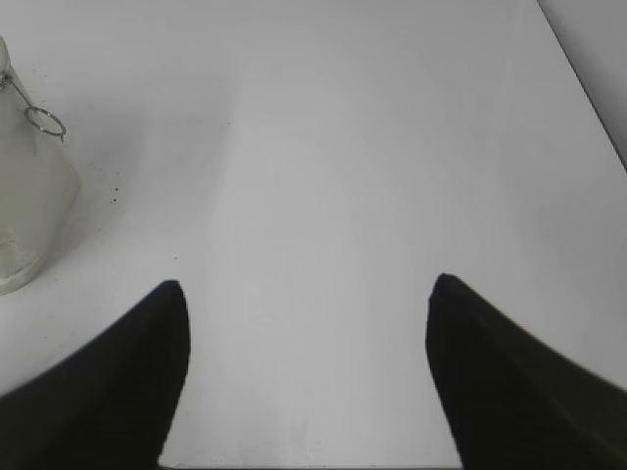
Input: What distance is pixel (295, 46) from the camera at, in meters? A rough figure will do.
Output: 0.56
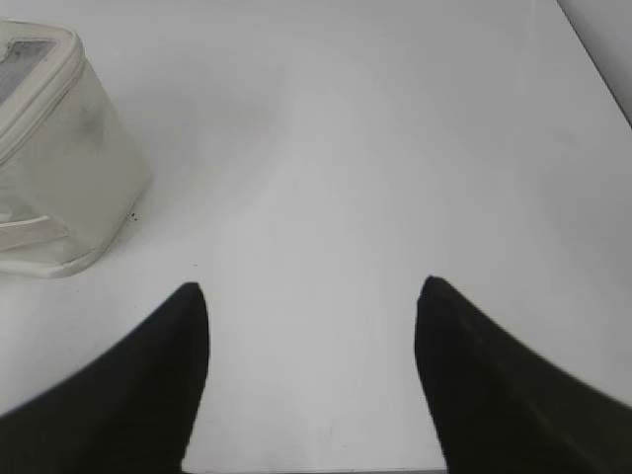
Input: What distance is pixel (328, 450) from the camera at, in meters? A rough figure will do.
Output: 0.31
